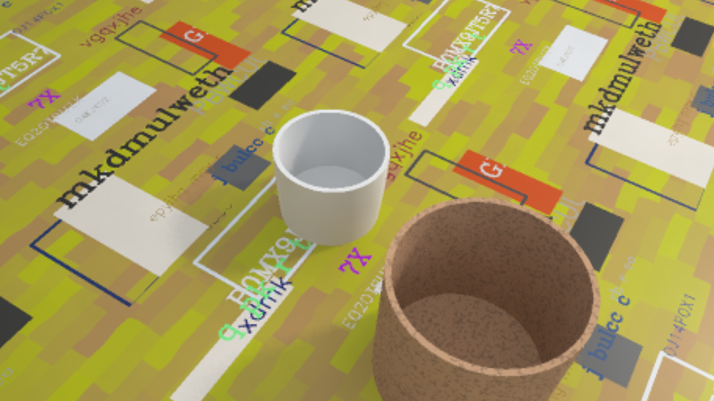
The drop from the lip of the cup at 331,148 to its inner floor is 44mm.
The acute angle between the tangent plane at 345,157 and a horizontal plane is 86°.
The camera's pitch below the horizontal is 48°.
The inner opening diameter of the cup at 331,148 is 63mm.
